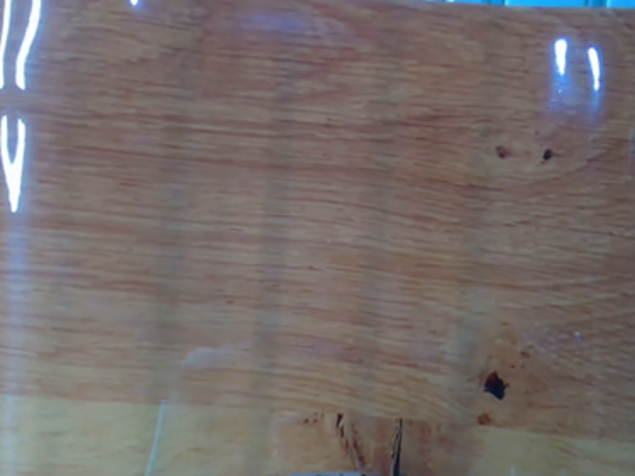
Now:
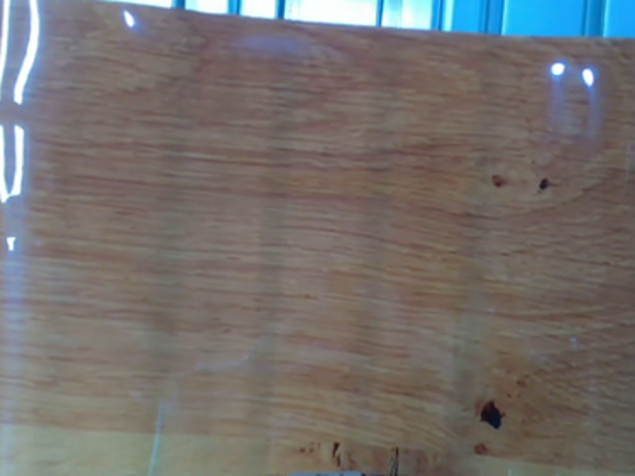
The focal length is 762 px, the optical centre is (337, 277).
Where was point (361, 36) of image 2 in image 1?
[364, 6]
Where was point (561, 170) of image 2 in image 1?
[565, 140]
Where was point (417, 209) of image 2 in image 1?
[420, 180]
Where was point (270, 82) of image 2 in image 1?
[273, 52]
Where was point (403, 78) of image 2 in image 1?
[407, 49]
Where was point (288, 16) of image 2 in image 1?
out of view
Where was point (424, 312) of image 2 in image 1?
[427, 283]
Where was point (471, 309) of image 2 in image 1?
[474, 280]
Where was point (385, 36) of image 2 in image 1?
[388, 6]
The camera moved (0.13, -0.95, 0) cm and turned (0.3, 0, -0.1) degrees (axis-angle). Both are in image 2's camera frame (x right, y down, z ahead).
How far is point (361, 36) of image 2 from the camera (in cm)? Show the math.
In image 1: (364, 6)
Lens distortion: small
Corrected for the turn = (364, 6) rotated by (-0.3, 0, 0.1) degrees = (364, 11)
Shift in y = 11 - 36 = -25 px
Pixels from centre = 11 - 277 = -266 px
Depth = (focal length * move down - pixels from centre * move ahead) / shift = (762 * (-0.95) - (-266) * 0) / (-25) = (-723.9 - 0) / (-25) = -723.9 / (-25) = 29.0 cm
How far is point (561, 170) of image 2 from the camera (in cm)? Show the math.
In image 1: (565, 140)
Lens distortion: small
Corrected for the turn = (565, 140) rotated by (-0.3, 0, 0.1) degrees = (565, 145)
Shift in y = 145 - 170 = -25 px
Pixels from centre = 145 - 277 = -132 px
Depth = (focal length * move down - pixels from centre * move ahead) / shift = (762 * (-0.95) - (-132) * 0) / (-25) = (-723.9 - 0) / (-25) = -723.9 / (-25) = 29.0 cm
